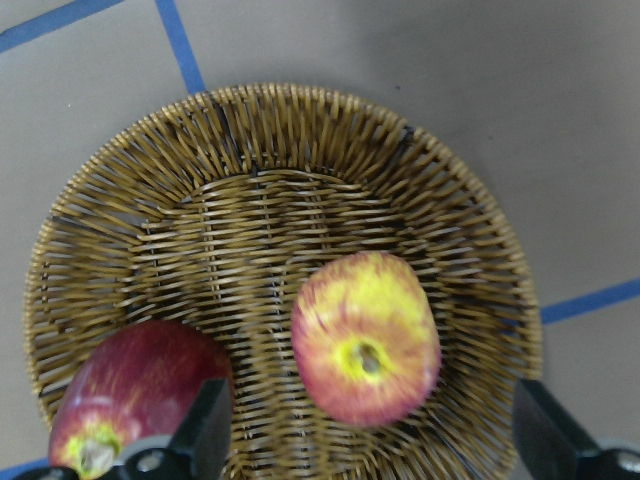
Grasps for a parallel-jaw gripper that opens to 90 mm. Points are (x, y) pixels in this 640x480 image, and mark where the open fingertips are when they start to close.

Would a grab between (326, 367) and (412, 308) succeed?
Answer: No

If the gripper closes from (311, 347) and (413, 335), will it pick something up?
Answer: No

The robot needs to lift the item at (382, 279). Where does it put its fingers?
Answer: [[272, 345], [447, 302]]

